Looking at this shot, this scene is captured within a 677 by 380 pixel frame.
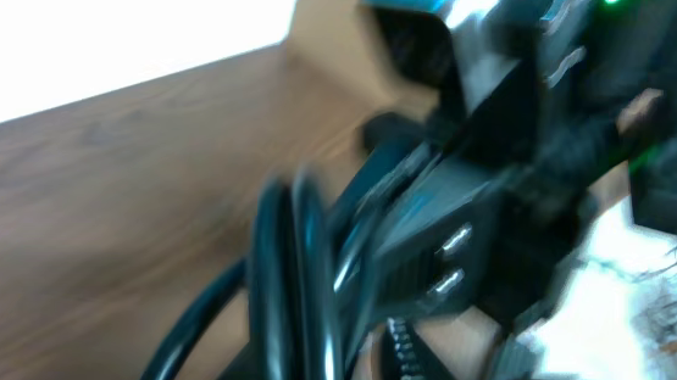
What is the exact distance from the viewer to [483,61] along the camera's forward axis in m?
0.117

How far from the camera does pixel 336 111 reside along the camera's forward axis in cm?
84.2

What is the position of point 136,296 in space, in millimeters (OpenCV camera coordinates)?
(-232, 122, 448)

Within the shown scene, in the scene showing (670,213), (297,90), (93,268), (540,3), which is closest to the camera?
(540,3)

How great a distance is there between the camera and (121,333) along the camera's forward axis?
0.416 metres

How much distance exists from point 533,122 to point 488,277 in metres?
0.064

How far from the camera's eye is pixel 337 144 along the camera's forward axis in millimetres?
766

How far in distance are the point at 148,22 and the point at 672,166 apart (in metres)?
0.726

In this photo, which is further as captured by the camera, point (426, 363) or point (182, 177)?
point (182, 177)

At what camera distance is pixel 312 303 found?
0.084m

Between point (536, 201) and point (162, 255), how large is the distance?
0.468 metres

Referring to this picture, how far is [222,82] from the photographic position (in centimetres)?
78.6

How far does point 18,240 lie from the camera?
45.1 centimetres

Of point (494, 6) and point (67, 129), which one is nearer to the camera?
point (494, 6)

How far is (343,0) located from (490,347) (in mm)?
756

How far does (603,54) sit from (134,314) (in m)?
0.473

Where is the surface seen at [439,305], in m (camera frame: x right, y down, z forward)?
(0.038, 0.044, 0.149)

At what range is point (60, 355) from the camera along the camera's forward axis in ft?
1.264

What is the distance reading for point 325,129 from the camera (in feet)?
2.574

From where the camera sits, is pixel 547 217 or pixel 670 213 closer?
pixel 547 217

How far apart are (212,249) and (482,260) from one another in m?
0.439

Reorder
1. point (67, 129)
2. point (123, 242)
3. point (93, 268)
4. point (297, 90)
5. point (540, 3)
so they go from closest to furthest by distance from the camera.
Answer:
1. point (540, 3)
2. point (93, 268)
3. point (123, 242)
4. point (67, 129)
5. point (297, 90)

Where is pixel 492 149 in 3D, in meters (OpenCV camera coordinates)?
(0.054, -0.014, 0.140)
